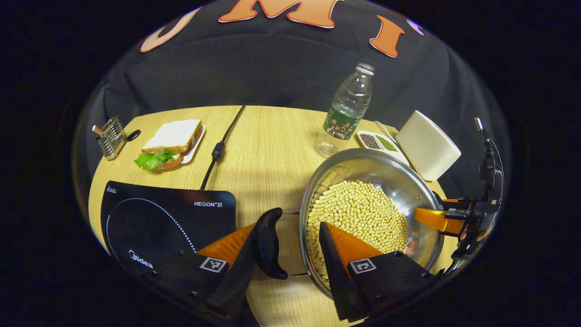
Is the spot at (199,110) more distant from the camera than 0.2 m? Yes.
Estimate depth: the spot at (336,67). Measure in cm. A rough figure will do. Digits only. 33
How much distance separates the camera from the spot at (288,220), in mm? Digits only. 194
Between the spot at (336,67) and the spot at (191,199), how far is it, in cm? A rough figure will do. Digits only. 50
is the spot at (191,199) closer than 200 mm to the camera Yes.
